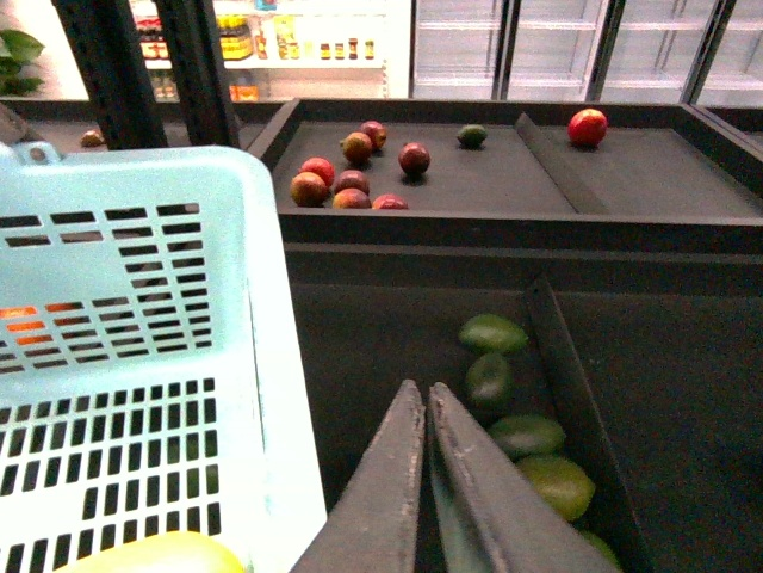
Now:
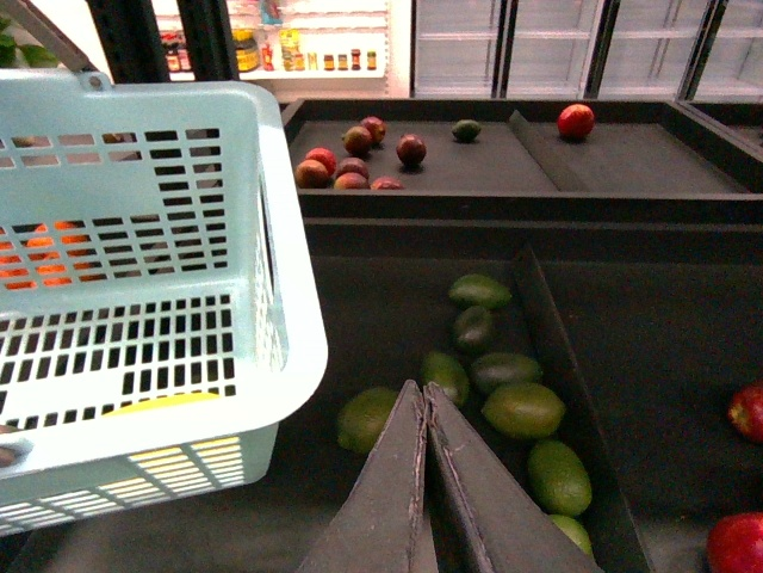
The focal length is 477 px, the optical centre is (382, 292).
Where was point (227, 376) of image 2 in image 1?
[210, 490]
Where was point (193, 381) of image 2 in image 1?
[169, 498]
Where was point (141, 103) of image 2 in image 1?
[97, 177]
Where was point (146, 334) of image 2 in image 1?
[113, 434]
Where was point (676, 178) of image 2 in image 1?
[696, 193]
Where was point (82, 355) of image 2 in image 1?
[35, 464]
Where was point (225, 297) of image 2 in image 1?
[209, 382]
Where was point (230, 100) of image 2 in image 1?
[211, 171]
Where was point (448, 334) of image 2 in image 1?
[460, 384]
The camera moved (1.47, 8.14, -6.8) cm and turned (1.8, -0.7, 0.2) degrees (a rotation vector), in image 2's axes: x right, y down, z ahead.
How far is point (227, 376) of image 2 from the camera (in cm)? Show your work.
In image 1: (210, 490)
Lens distortion: small
Corrected for the turn = (210, 490) rotated by (-1.8, 0.7, -0.2) degrees = (215, 507)
Disparity in y = 507 - 376 = 131 px
Pixels from centre = 507 - 292 = 215 px
Depth = (focal length * move down - pixels from centre * move ahead) / disparity = (477 * 8.14 - 215 * (-6.8)) / 131 = (3882.78 - (-1462)) / 131 = 5344.78 / 131 = 40.8 cm
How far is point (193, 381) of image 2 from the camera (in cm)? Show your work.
In image 1: (169, 498)
Lens distortion: small
Corrected for the turn = (169, 498) rotated by (-1.8, 0.7, -0.2) degrees = (174, 516)
Disparity in y = 516 - 381 = 135 px
Pixels from centre = 516 - 292 = 224 px
Depth = (focal length * move down - pixels from centre * move ahead) / disparity = (477 * 8.14 - 224 * (-6.8)) / 135 = (3882.78 - (-1523.2)) / 135 = 5405.98 / 135 = 40.0 cm
